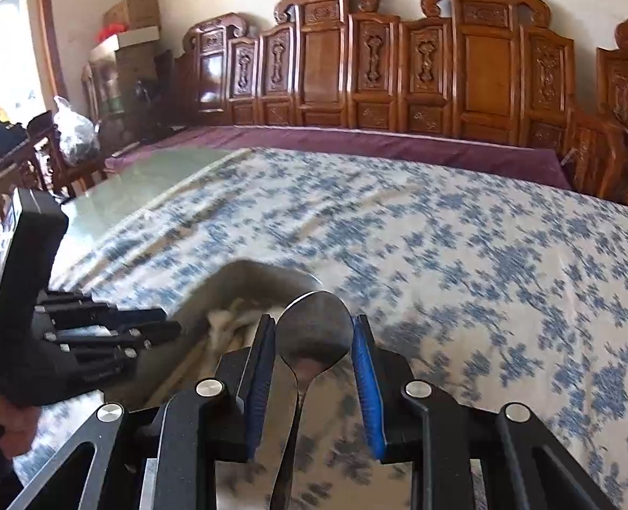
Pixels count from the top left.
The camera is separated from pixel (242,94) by 1.555 metres.
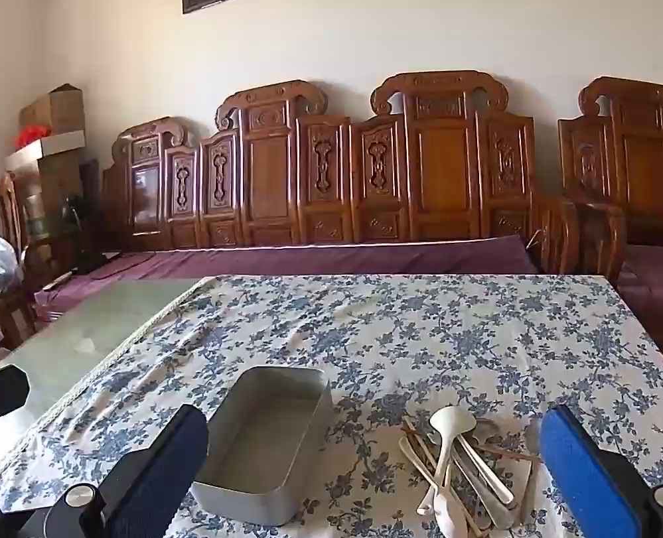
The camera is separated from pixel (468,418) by 0.429 metres.
